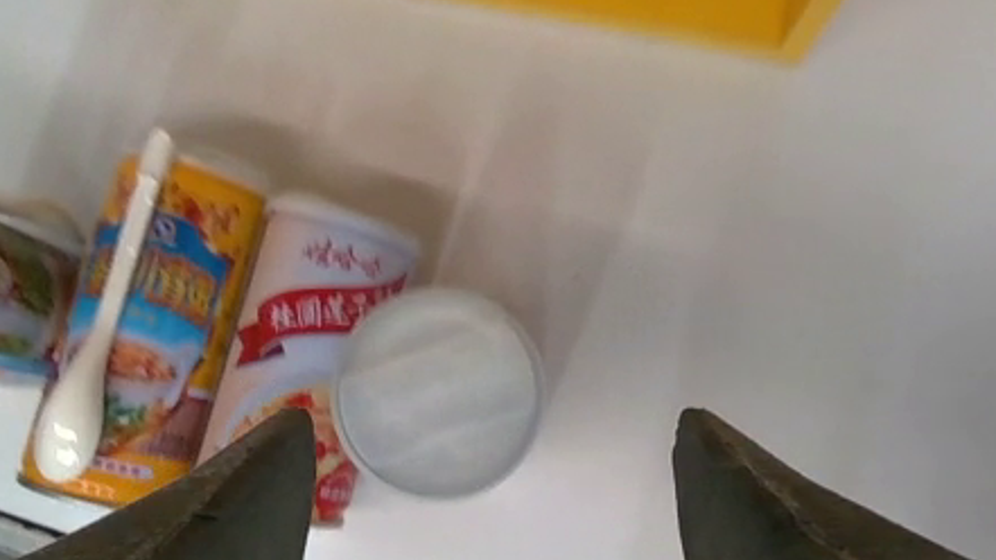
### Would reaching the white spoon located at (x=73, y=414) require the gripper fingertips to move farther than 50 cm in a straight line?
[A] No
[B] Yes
[A] No

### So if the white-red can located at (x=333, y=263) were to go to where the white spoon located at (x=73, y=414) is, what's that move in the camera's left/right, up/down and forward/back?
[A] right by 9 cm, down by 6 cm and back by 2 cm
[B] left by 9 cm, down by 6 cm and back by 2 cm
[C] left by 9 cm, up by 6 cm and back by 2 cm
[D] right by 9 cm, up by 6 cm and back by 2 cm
[B] left by 9 cm, down by 6 cm and back by 2 cm

